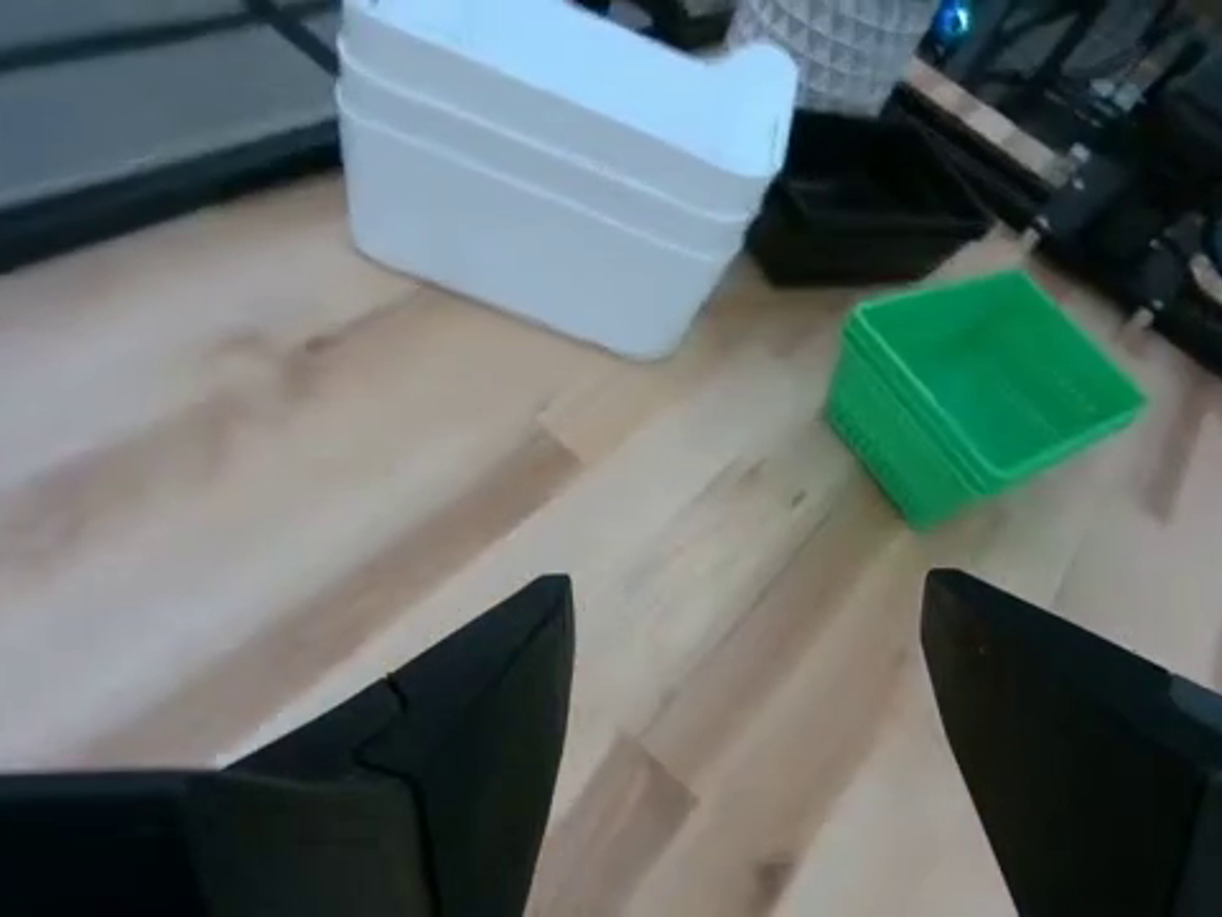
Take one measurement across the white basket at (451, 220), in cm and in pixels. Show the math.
Physical span: about 17.6 cm
Edges: (348, 177), (702, 308)
Span in pixels = sqrt((702 - 348)^2 + (308 - 177)^2) = 377 px
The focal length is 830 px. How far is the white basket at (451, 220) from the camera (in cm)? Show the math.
Distance from the camera = focal length * physical span / span in pixels = 830 * 17.6 / 377 = 38.7 cm
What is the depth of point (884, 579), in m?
0.41
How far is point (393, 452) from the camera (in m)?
0.36
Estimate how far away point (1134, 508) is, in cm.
51.2
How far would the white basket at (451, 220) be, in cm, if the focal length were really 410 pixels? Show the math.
Distance from the camera = focal length * physical span / span in pixels = 410 * 17.6 / 377 = 19.1 cm
